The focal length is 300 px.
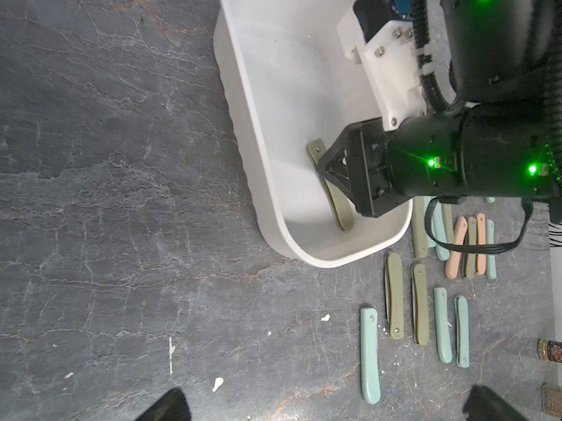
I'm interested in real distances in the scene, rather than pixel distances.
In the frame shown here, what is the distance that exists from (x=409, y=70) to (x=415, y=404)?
14.08 inches

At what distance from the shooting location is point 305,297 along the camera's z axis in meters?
0.29

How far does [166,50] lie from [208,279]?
18.3 centimetres

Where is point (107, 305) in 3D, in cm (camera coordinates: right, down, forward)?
(-11.9, 6.3, 22.4)

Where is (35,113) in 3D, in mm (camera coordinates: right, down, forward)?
(-159, -59, 228)

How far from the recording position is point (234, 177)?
0.28m

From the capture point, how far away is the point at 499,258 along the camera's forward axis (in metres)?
0.48

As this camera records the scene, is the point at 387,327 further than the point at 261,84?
Yes

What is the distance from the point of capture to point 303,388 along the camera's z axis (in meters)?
0.28

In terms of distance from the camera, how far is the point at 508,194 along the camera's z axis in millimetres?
155

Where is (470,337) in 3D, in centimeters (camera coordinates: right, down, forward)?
(29.6, 18.5, 41.1)

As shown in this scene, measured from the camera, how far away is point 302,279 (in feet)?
0.97

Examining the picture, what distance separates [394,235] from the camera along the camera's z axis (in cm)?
28.1

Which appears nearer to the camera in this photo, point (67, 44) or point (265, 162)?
point (265, 162)

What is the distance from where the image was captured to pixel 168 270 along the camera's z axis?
9.66 inches

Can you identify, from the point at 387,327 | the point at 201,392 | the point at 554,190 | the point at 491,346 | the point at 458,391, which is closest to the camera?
the point at 554,190

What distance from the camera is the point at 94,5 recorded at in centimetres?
25.7

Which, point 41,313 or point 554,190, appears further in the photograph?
point 41,313

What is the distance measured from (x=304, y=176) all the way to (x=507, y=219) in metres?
0.46

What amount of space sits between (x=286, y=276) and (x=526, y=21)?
240 millimetres

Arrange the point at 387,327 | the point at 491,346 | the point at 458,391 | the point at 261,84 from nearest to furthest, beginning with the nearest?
the point at 261,84, the point at 387,327, the point at 458,391, the point at 491,346

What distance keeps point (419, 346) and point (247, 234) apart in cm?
26.9

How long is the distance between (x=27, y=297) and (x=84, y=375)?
0.06 metres
